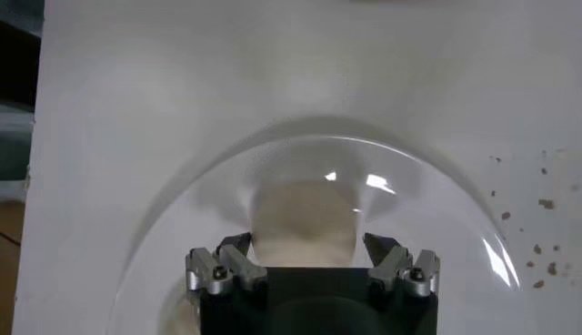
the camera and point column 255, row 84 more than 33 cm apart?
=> no
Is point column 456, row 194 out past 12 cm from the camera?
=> yes
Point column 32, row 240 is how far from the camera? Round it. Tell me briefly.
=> I'd estimate 24 cm.
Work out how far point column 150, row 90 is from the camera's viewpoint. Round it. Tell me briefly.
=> 26 cm, roughly.
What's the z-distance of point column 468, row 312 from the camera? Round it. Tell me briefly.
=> Around 25 cm.
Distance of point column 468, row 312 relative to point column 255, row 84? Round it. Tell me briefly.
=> Best guess: 27 cm.
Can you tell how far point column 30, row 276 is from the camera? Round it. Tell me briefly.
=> Point column 30, row 276 sits about 23 cm away.
